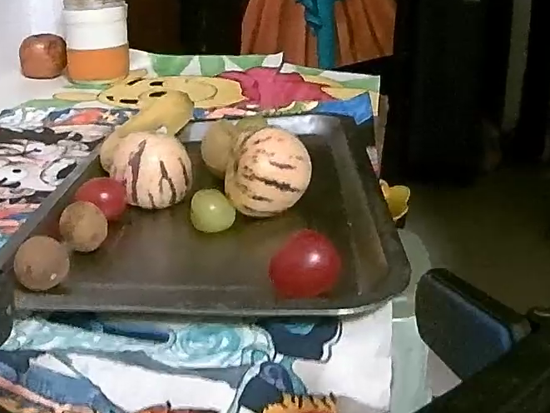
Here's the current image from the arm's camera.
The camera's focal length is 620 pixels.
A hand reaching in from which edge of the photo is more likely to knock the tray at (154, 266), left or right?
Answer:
Left
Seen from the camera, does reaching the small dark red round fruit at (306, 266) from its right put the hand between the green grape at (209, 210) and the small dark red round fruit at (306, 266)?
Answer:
No
